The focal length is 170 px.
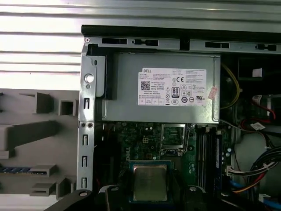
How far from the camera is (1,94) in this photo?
340 millimetres

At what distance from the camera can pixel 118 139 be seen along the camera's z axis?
0.34m

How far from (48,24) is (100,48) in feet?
0.82

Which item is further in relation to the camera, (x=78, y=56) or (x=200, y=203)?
(x=78, y=56)

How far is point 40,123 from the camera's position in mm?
296

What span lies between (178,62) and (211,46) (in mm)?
39

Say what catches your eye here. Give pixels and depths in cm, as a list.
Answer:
- green motherboard (145, 142): 33.1 cm
- grey power supply (160, 87): 19.6 cm
- open socket (173, 137): 33.5 cm
- cpu (149, 182): 14.8 cm

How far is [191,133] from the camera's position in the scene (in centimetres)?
33.7

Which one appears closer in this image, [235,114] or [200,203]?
[200,203]

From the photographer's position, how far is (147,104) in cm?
19.5

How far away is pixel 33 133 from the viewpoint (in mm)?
266

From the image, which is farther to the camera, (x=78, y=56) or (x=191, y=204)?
(x=78, y=56)

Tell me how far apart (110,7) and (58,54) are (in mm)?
145

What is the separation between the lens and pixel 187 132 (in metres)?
0.34

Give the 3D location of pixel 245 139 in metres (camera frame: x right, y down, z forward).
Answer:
(0.213, 0.065, 0.351)

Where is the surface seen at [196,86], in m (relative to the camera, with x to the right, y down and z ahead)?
(0.063, -0.024, 0.196)

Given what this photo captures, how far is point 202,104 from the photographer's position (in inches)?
7.73

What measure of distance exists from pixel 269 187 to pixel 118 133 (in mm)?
328
